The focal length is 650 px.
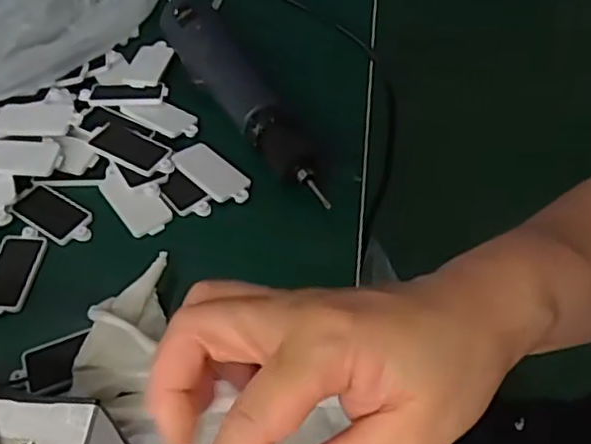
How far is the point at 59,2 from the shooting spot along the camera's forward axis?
0.586 metres

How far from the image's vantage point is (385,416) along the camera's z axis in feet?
0.705

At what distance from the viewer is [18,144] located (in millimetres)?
498

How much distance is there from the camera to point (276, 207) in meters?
0.461

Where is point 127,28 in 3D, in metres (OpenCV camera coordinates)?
(-0.153, -0.175, 0.601)

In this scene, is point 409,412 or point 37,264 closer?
point 409,412

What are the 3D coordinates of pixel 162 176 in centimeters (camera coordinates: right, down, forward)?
(-9.8, -3.3, 48.1)

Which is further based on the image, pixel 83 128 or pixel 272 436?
pixel 83 128

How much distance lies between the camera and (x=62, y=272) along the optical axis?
442mm

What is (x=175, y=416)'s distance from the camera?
222 millimetres

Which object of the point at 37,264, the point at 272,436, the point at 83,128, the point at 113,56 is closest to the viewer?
the point at 272,436

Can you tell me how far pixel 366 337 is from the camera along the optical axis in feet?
0.701

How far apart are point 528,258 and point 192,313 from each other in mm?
138

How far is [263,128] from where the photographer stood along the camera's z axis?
476mm

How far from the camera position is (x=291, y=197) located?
1.509 ft

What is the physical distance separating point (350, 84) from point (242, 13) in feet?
0.398

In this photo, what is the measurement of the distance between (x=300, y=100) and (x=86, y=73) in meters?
0.188

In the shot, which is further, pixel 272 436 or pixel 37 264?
pixel 37 264

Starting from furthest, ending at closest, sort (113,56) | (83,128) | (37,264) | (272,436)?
(113,56) → (83,128) → (37,264) → (272,436)

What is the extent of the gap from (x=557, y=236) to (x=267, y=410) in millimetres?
158

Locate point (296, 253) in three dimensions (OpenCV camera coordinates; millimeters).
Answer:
(1, 22, 449)

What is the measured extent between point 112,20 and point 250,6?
12.5 cm

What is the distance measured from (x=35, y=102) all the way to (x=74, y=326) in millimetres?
211
